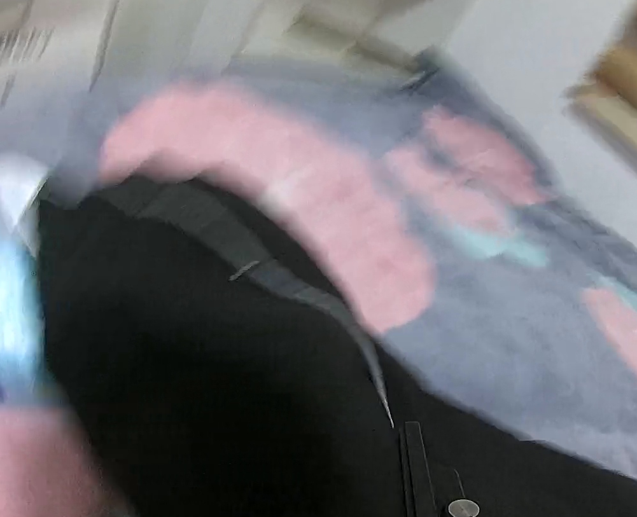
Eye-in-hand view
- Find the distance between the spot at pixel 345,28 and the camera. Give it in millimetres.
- about 680 millimetres
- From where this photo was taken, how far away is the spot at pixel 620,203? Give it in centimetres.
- about 67.4 centimetres
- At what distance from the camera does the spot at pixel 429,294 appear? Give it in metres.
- about 0.282 metres
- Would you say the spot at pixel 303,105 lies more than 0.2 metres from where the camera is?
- yes
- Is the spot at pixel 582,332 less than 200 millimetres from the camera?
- no
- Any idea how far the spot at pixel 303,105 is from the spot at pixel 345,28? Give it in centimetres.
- about 35.4 centimetres
